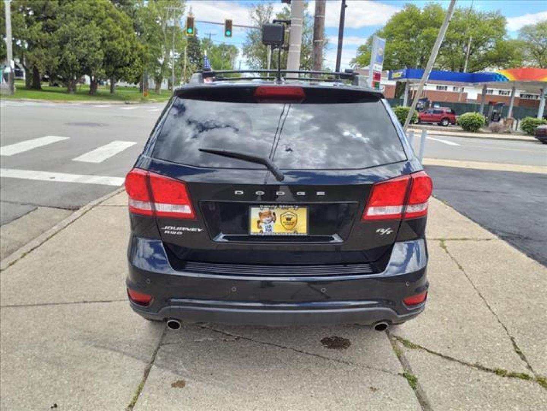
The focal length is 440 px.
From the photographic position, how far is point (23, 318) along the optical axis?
346cm

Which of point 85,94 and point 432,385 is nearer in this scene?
point 432,385

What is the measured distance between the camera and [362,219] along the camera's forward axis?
246 centimetres

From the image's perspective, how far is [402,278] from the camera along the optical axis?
8.26 feet

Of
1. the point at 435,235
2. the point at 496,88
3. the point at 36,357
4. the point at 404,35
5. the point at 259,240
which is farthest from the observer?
the point at 404,35

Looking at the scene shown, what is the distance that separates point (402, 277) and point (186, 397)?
4.76ft

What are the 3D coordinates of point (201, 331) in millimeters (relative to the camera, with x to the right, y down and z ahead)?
(-536, 942, 3279)

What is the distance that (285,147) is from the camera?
2.50 meters

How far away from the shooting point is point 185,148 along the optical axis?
8.32 feet

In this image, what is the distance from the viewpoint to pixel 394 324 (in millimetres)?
2699

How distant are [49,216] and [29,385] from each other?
3703mm

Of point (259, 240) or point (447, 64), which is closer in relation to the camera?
point (259, 240)

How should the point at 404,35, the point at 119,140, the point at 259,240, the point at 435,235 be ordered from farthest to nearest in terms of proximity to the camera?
the point at 404,35, the point at 119,140, the point at 435,235, the point at 259,240

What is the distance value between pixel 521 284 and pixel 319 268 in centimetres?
267

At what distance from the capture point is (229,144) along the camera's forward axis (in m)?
2.52

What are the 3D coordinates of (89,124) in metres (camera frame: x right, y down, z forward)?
(-6.40, -2.81, 15.25)

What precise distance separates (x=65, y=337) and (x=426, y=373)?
2541mm

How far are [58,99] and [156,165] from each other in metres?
29.6

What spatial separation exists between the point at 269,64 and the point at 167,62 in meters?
44.5

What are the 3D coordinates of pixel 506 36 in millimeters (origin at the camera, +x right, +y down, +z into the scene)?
(30132, -21783, 56688)

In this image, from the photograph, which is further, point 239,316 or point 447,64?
point 447,64

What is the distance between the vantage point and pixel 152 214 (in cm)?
252

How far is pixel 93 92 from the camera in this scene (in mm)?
37344
